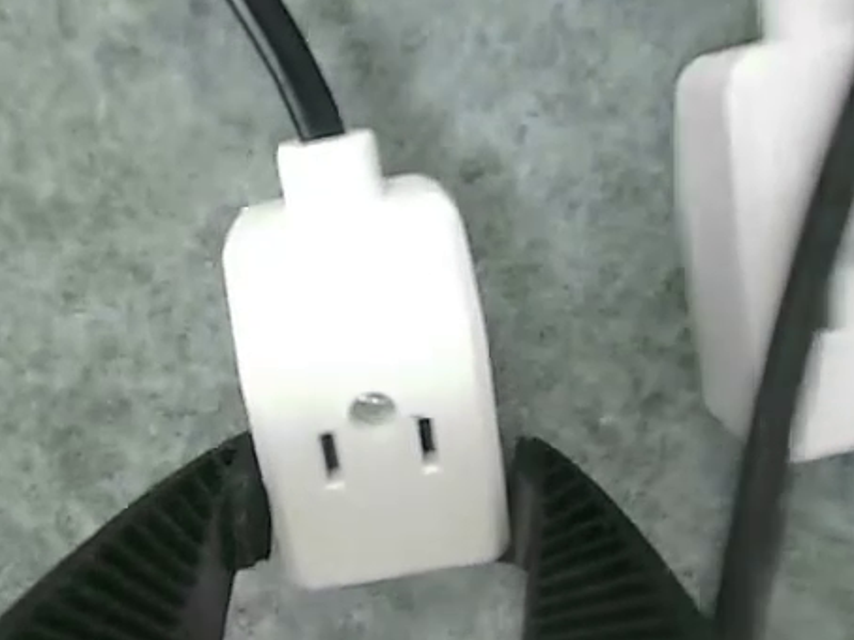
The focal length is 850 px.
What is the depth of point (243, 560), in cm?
11.2
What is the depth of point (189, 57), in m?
0.108
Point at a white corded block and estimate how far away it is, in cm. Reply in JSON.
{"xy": [759, 106], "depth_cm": 9.5}
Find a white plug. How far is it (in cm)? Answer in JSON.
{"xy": [358, 322], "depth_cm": 9.9}
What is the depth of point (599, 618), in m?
0.091
